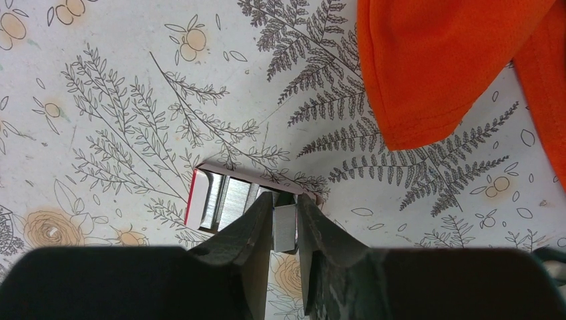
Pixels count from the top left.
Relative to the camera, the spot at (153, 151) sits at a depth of 165 millimeters.
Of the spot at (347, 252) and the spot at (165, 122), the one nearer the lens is the spot at (347, 252).
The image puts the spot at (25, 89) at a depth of 157 millimeters.
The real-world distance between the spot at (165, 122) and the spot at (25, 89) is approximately 79 millimeters.
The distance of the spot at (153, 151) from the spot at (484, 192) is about 187 millimeters.
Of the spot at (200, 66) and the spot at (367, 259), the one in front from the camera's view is the spot at (367, 259).
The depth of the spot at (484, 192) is 159 millimeters.
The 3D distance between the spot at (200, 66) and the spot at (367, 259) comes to 136 millimeters.
